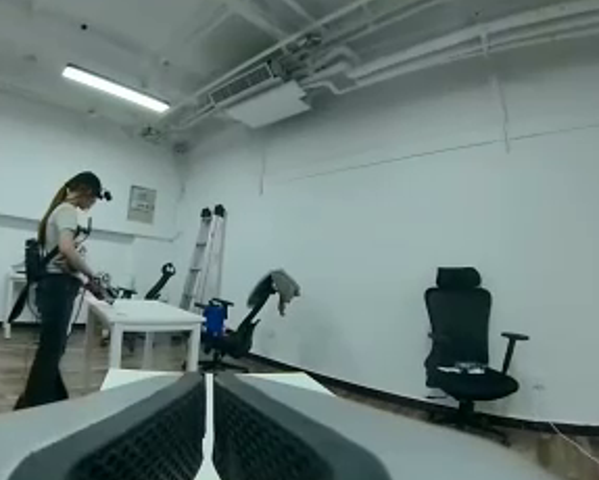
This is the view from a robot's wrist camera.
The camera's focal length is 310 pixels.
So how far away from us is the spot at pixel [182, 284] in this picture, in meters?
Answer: 4.46 metres
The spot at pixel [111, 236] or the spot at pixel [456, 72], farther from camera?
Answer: the spot at pixel [111, 236]
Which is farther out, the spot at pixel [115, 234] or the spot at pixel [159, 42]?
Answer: the spot at pixel [115, 234]
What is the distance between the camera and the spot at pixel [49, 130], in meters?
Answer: 3.11 metres
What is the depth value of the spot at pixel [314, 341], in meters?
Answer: 3.25 metres
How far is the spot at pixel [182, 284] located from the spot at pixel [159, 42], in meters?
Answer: 3.34 metres
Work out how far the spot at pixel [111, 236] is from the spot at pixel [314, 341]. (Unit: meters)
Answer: 3.08 metres
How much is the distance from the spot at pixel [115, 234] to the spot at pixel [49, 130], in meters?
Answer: 1.78 metres
